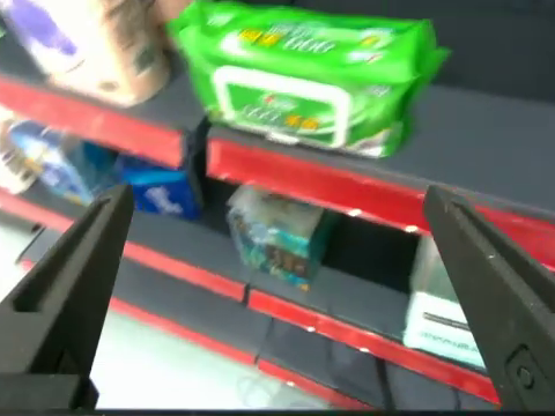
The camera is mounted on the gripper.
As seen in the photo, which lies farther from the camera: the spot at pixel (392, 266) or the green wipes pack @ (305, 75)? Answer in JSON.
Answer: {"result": "spot at pixel (392, 266)"}
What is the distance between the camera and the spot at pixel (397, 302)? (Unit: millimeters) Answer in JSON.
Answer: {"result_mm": 703}
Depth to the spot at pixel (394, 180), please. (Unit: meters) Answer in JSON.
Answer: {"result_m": 0.336}
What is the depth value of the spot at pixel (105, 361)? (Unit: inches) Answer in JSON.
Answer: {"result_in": 46.3}
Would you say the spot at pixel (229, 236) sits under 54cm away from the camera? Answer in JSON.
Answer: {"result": false}
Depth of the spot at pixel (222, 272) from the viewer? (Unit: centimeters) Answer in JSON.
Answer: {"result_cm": 79.0}
